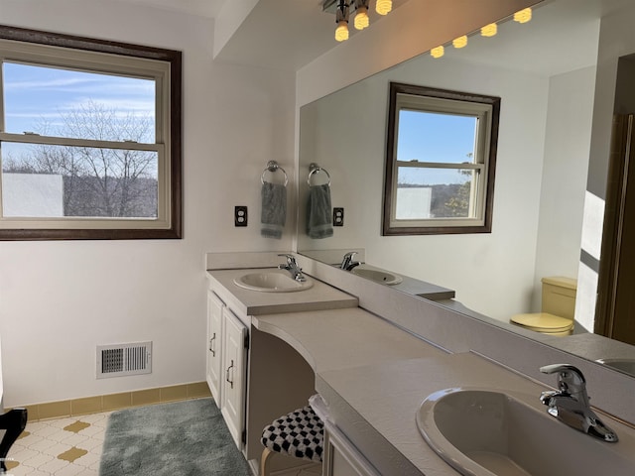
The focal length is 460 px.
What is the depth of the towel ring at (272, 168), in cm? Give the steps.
Opposite edges: (260, 178), (288, 178)
Actual size ≈ 17.5 cm
Size in pixels = 288 − 260 = 28 px
Depth = focal length × actual size ÷ size in pixels = 460 × 17.5 ÷ 28 = 287.5 cm
